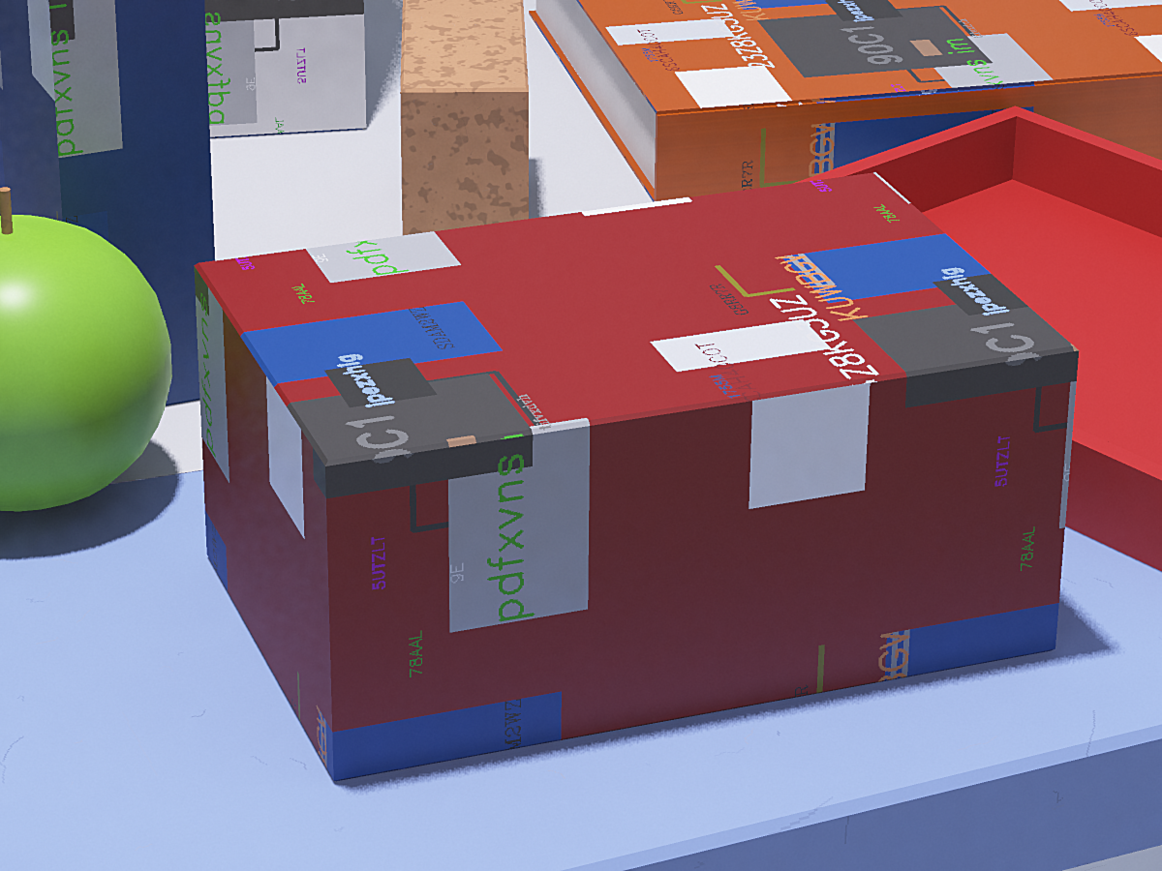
The camera is separated from the box at 463,114 by 88 centimetres.
In the depth comparison of pixel 312,441 and pixel 749,188, the closer one is pixel 312,441.
The front-to-back separation from pixel 950,384 back to pixel 189,418 is 13 centimetres.
In terms of distance to the camera, between pixel 666,339 and pixel 996,261 the larger belongs to pixel 996,261.
